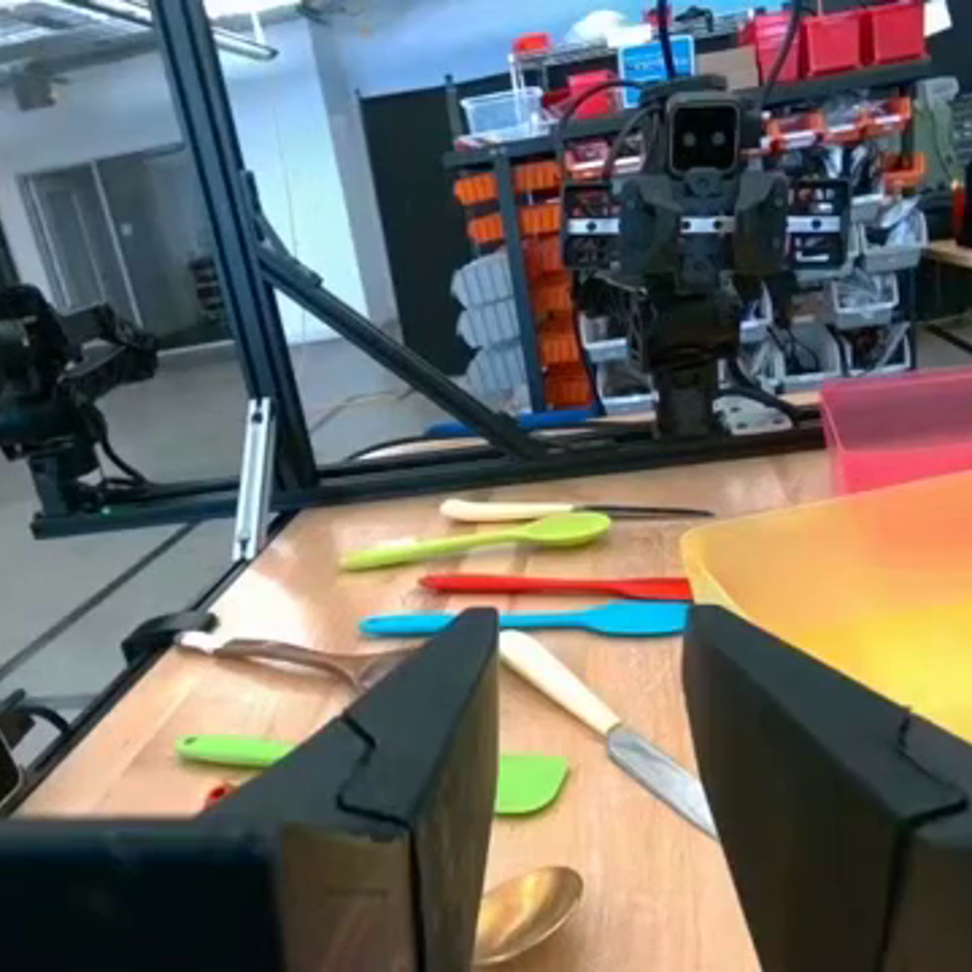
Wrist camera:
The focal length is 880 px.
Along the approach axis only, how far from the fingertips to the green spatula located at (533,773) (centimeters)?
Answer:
Approx. 22.6 centimeters.
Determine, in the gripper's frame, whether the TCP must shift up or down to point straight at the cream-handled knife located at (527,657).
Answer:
Down.
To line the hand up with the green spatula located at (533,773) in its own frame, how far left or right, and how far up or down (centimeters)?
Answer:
Right by 0.3 centimeters / down by 19.9 centimeters.
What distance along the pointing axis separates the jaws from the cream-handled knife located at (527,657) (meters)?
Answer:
Approx. 0.308 meters.
